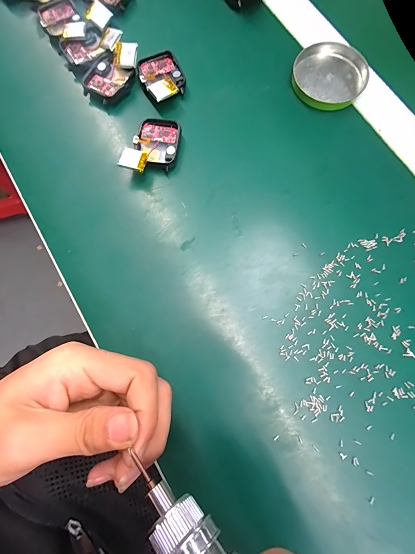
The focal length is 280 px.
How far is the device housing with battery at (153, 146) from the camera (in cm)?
24.4
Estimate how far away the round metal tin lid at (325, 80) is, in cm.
26.2
